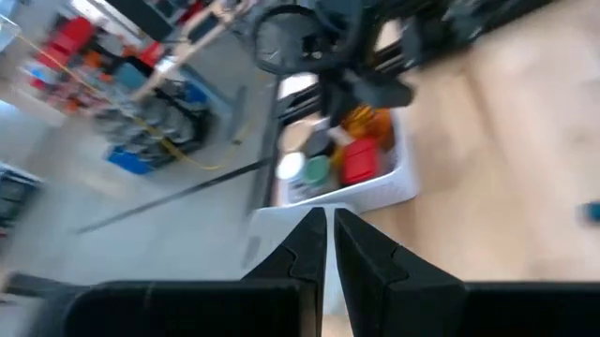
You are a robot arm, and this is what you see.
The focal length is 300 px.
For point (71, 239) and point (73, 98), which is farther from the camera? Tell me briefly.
In this photo, of point (71, 239) and point (73, 98), the more distant one is point (71, 239).
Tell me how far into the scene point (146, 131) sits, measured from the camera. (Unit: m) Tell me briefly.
The camera sees point (146, 131) at a depth of 2.97 m.
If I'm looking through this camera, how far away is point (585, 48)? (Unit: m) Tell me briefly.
The distance between the lens and point (585, 48) is 0.39 m.
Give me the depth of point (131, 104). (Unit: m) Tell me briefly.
Along the camera's viewing axis, point (131, 104) is 2.60 m out.
